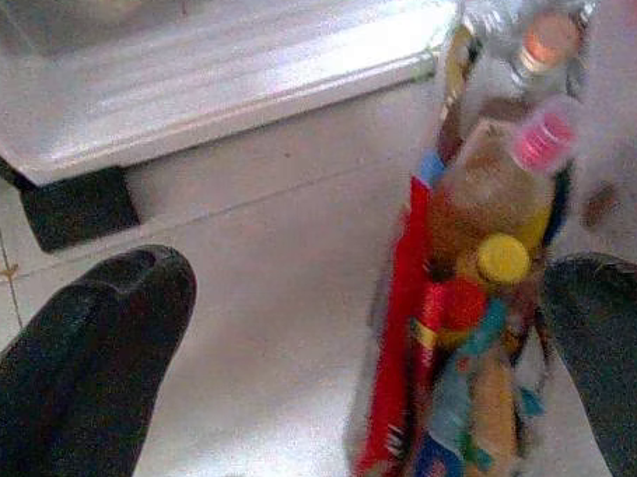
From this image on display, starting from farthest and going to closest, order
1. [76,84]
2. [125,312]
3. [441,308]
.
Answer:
[76,84], [441,308], [125,312]

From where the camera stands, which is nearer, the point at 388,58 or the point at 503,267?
the point at 503,267

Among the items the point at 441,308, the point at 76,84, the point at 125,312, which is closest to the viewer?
the point at 125,312

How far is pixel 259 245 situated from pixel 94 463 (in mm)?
584

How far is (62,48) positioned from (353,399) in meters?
0.487

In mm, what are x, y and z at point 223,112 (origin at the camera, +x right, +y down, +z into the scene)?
(-103, -138, 607)

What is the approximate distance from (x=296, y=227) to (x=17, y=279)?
0.315 m

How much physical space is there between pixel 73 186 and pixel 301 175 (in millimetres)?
256

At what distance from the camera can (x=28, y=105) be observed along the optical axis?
0.559 m

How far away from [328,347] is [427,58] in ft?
1.159

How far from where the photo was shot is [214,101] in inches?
23.67

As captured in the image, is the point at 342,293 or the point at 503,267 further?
the point at 342,293

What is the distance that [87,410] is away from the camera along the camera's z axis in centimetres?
6.5

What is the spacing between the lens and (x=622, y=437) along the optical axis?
8.1cm

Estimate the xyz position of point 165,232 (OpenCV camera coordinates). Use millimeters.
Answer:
(-174, -7, 642)

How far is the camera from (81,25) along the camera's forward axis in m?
0.558

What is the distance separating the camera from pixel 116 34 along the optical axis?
588 mm

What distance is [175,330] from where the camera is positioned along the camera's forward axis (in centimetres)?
9.7

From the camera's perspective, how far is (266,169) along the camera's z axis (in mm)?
665

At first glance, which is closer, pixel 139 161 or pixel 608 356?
pixel 608 356

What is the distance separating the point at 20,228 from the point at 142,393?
63.4cm

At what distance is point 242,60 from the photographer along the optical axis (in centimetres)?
61.0

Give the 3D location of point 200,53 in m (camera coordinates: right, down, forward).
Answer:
(-0.129, -0.203, 0.607)
